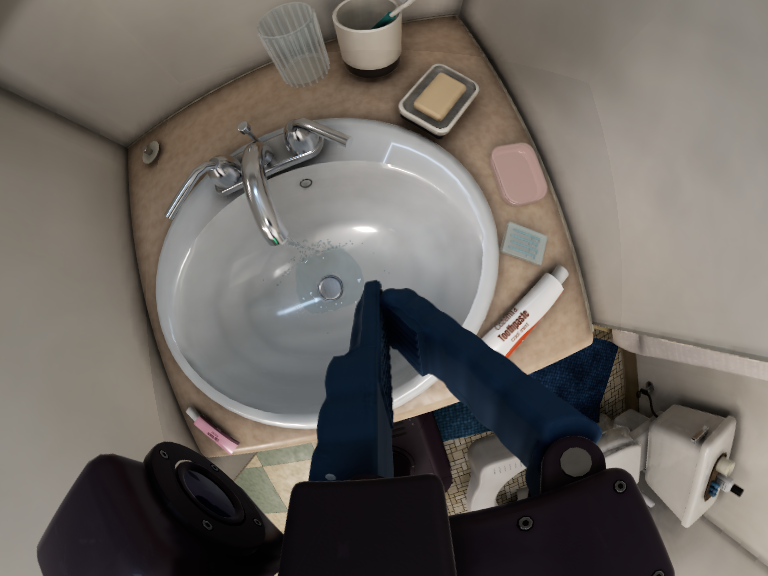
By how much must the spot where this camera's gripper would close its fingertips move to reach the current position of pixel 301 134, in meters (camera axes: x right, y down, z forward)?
(-0.095, -0.186, 0.105)

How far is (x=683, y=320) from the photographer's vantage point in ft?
0.62

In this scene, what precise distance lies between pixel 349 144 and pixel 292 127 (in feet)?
0.26

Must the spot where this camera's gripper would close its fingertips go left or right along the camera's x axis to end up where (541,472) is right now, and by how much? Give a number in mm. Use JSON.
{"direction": "right", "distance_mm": 48}

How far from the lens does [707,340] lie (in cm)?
15.7

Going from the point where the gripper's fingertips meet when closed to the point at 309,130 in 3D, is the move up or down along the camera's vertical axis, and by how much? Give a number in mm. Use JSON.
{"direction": "up", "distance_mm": 175}

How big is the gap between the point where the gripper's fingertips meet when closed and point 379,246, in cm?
29.6

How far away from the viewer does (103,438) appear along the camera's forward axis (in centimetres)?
22.3

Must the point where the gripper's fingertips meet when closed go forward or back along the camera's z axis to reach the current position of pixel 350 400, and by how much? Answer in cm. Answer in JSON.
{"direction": "back", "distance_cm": 9.7}

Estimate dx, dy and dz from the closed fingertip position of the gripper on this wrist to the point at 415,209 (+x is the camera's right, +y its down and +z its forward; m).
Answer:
(0.044, -0.122, 0.220)

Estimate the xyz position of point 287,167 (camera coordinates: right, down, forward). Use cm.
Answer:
(-12.4, -15.4, 35.4)

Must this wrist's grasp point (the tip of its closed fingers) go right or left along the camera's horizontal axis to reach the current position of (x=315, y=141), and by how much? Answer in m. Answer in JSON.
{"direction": "left", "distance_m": 0.084}

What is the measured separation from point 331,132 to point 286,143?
0.271ft

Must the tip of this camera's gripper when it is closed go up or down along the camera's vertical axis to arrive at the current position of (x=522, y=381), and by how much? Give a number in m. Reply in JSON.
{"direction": "down", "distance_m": 0.026}

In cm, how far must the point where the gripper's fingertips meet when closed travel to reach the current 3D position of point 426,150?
24.2

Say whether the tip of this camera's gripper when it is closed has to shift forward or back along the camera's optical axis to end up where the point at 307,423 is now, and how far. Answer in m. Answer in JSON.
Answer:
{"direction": "forward", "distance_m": 0.158}

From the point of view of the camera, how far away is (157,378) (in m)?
0.36

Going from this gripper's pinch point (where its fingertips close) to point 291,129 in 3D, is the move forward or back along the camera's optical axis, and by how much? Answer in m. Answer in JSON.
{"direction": "forward", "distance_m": 0.100}

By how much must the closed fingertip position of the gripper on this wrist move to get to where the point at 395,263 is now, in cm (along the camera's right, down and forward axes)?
(1.8, -4.9, 28.5)
